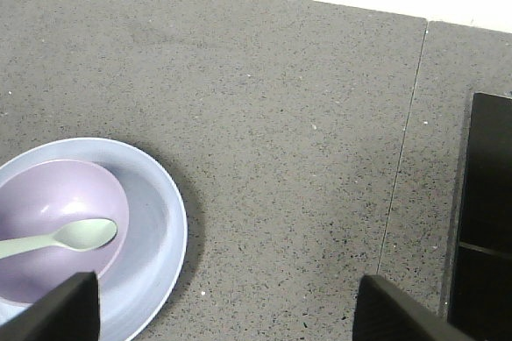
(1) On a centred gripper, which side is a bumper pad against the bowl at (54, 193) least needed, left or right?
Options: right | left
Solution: right
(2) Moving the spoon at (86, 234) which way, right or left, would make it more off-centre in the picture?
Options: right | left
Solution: left
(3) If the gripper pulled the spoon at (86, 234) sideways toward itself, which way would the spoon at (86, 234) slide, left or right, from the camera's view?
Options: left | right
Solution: right
